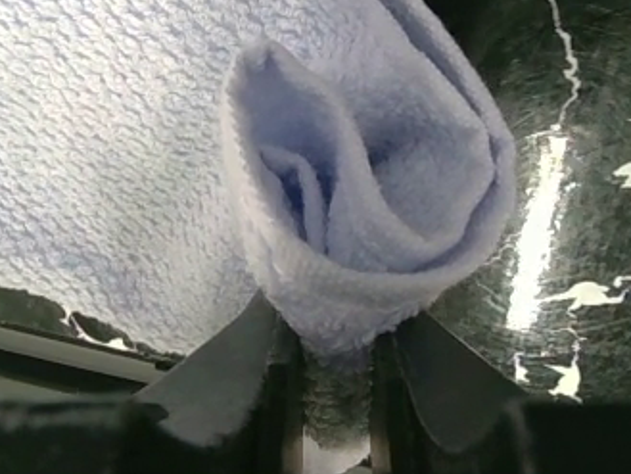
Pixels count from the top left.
Which one's further back, the point at (267, 238) or the point at (125, 233)?
A) the point at (125, 233) B) the point at (267, 238)
Answer:
A
Estimate how far from the lens the point at (217, 275) is.
A) 10cm B) 18cm C) 5cm
Answer:
B
Which of the point at (208, 225) or the point at (346, 409) is the shorter distance from the camera?
A) the point at (208, 225) B) the point at (346, 409)
Answer:
B
Which of the point at (593, 58) and the point at (233, 225) is at the front, depth-wise?
A) the point at (593, 58) B) the point at (233, 225)
Answer:
A
How far do you reckon the point at (233, 225) is from the point at (593, 58)?
A) 5cm B) 8cm
Answer:
B
From the point at (208, 225), how far is the point at (125, 233)?
A) 5cm B) 1cm C) 10cm D) 2cm
Answer:
D
Please determine how far apart the point at (346, 409) and the point at (217, 275) are.
A) 2cm B) 1cm C) 4cm D) 7cm
Answer:
D
